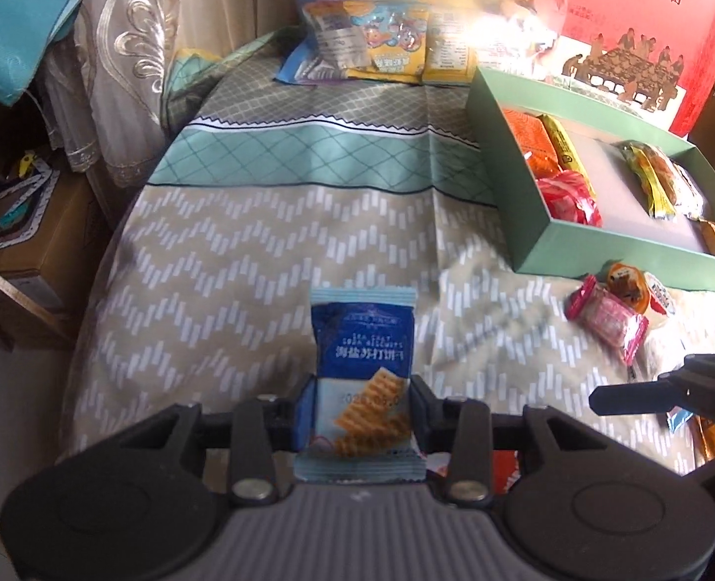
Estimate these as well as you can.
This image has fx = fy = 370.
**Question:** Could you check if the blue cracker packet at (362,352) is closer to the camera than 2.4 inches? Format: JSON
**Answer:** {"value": false}

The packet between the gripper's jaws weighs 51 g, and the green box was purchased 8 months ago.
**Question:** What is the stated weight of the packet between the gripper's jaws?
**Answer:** The stated weight of the packet is 51 g.

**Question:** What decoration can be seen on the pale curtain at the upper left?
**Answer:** The curtain bears a swirling, silvery, leaf-like design.

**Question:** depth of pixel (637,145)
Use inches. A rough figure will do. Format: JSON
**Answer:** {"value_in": 14}

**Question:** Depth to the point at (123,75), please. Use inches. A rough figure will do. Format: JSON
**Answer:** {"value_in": 13}

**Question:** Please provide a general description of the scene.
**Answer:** A black gripper is positioned around a blue and pale packet on a covered table. A green box holding colourful wrapped items stands at the right, with more wrapped items beside it. Further packages lie at the back, and a curtain hangs at the upper left.

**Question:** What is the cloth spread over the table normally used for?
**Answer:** Covering and protecting a table.

